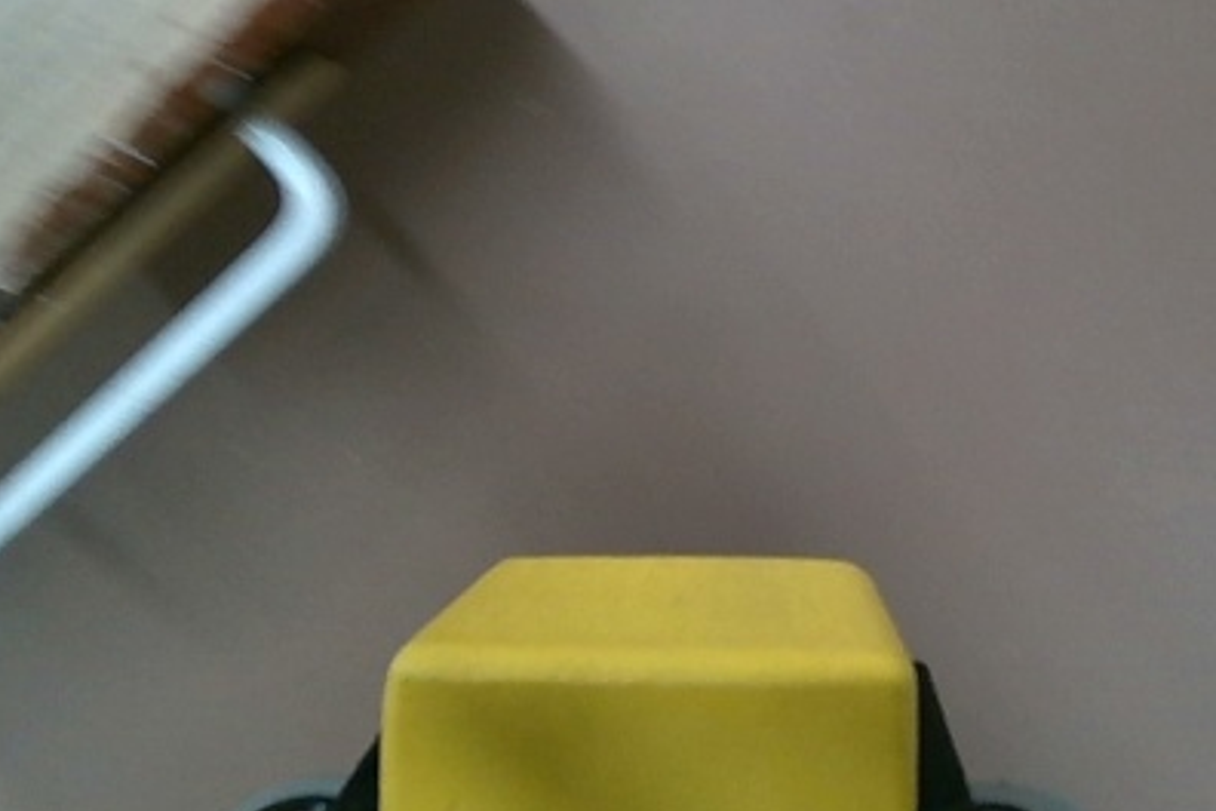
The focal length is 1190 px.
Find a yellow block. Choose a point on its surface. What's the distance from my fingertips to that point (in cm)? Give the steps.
Where the fingertips would meet: pixel (684, 726), depth ≈ 16.4 cm
Yellow block: pixel (649, 763), depth ≈ 10.8 cm
Forward = object depth - fingertip depth = 10.8 - 16.4 = -5.6 cm
Right of the fingertips ≈ 0.0 cm
Down from the fingertips ≈ -1.7 cm
Straight-line distance = √(forward² + right² + down²) = √((-5.6)² + 0.0² + (-1.7)²) = 5.9 cm
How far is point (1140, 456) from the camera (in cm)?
45.5
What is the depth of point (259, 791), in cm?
46.9
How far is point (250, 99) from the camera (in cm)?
27.2
